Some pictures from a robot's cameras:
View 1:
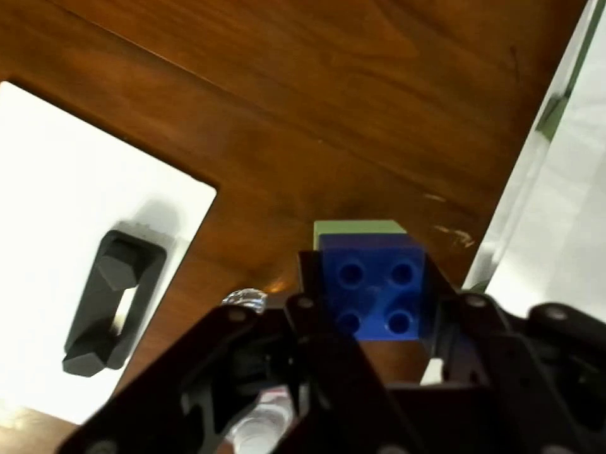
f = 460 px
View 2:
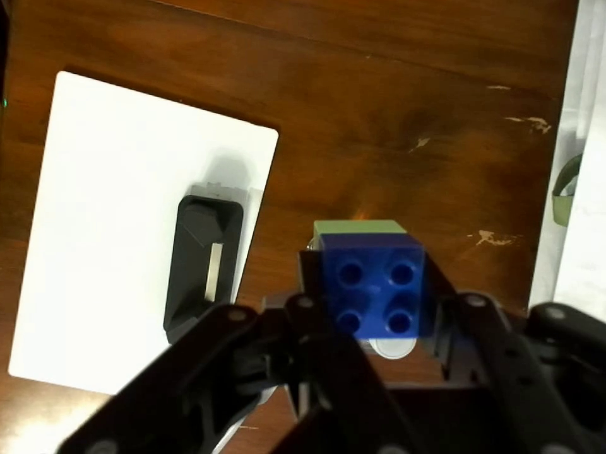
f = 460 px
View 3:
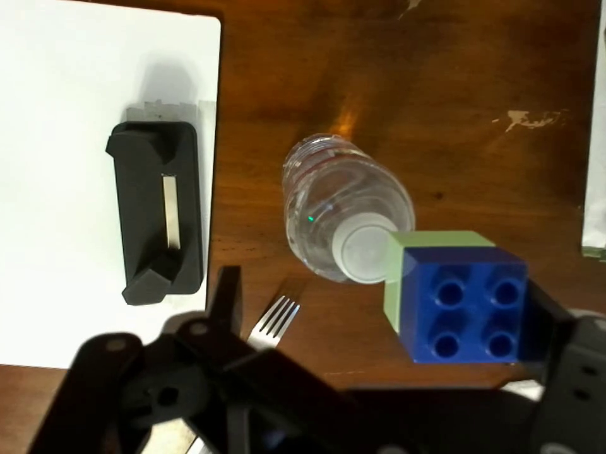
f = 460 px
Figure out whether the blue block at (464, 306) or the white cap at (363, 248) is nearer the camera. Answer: The blue block.
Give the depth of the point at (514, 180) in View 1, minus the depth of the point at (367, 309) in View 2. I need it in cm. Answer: 33.9 cm.
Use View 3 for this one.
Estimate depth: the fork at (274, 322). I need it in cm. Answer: 41.0 cm.
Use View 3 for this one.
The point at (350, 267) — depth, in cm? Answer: 18.9 cm.
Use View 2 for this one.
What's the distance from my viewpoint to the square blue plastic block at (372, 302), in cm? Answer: 14.7 cm.
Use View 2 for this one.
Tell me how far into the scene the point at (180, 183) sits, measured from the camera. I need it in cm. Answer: 43.4 cm.
